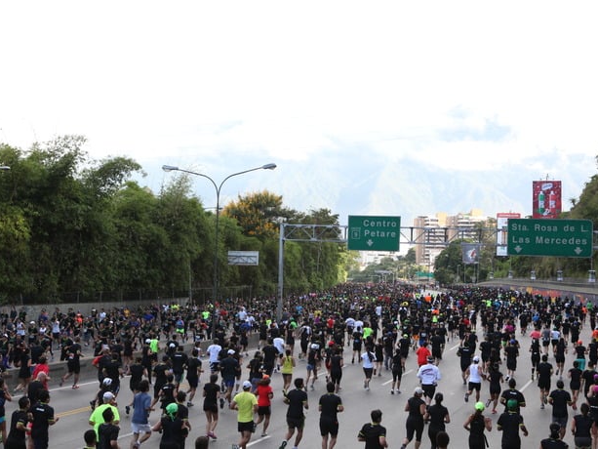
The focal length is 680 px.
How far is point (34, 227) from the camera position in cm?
3599

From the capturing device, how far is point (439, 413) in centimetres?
1101

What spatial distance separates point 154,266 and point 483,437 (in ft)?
131

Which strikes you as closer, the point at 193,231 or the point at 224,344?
the point at 224,344

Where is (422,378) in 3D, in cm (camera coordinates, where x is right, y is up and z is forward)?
(287, -357, 1579)

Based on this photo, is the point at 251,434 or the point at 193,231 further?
the point at 193,231

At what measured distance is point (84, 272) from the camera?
40.1 m

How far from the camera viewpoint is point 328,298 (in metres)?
64.4

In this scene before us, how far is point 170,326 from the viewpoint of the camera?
30.5 metres

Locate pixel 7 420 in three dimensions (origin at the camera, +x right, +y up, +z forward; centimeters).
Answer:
(-634, -425, 1470)

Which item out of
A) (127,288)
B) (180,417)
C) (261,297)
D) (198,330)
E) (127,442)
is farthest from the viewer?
(261,297)

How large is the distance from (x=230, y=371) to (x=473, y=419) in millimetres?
6753

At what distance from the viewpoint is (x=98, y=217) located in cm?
3874

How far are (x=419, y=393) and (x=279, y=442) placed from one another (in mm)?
3173

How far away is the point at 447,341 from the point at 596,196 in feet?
179

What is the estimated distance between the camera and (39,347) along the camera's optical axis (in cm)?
1775

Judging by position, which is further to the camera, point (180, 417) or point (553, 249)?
point (553, 249)

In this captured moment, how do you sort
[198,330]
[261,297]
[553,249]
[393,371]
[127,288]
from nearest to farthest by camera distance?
[393,371], [198,330], [553,249], [127,288], [261,297]

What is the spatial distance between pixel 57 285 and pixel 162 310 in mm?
6631

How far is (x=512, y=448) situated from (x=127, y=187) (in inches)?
1870

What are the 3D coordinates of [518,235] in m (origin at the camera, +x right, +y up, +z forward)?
(12.50, -0.64, 38.81)

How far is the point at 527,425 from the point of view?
15.2 metres

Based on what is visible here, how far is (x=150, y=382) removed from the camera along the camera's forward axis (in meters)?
18.7
